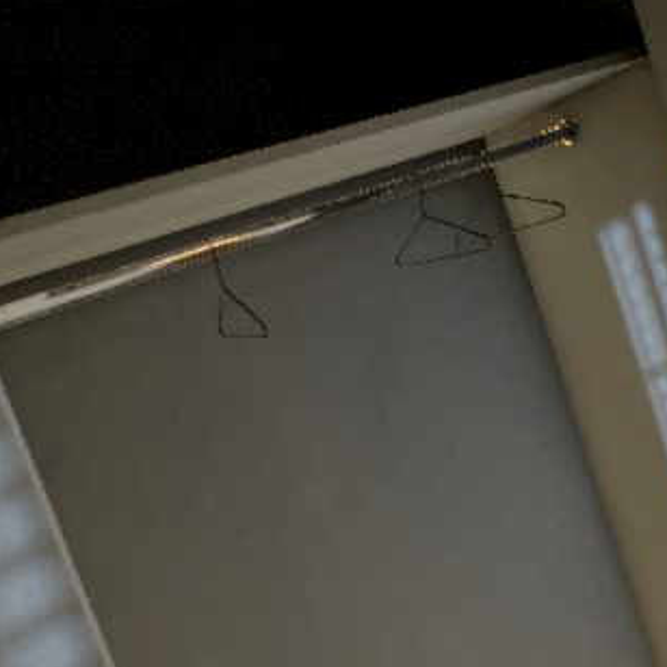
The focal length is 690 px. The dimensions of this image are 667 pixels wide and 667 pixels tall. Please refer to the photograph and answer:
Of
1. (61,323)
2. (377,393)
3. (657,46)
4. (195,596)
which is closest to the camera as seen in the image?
(657,46)

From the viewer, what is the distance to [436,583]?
145 cm

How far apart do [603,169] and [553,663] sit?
108cm

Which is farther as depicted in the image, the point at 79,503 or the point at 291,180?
the point at 79,503

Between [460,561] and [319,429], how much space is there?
432 mm

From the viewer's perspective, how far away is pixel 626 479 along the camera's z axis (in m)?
1.54

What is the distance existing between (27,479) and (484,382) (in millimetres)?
1151

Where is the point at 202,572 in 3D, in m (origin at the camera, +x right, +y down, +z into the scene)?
(-0.23, 0.42, 1.26)

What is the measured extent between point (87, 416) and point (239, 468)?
29cm

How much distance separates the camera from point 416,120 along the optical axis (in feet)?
3.05

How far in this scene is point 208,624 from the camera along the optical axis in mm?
1262

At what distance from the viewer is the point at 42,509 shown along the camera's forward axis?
511 mm

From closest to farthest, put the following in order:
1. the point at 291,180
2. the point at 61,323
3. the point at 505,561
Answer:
the point at 291,180
the point at 61,323
the point at 505,561

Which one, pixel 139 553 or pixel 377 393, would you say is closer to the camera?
pixel 139 553

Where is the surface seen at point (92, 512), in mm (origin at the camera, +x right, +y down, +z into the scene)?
(-406, 299, 1187)

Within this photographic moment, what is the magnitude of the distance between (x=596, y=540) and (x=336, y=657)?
0.68m

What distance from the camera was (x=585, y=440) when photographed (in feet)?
5.30

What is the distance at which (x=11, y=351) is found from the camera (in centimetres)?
114

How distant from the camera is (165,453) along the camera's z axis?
1.24 metres

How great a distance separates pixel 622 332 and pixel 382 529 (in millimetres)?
625

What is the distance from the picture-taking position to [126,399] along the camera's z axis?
1214mm

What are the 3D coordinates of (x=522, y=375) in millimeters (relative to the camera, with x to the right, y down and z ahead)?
(427, 93, 1560)

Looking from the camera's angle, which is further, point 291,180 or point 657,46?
point 291,180
